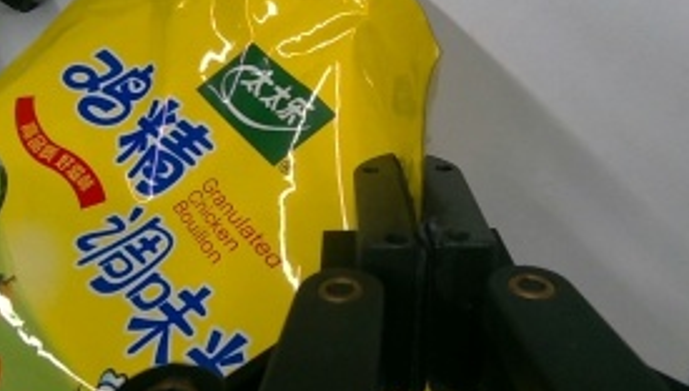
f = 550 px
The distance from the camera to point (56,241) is 0.13 metres.
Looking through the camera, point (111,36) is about 0.15 metres away.
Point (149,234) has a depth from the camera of 0.12 metres.
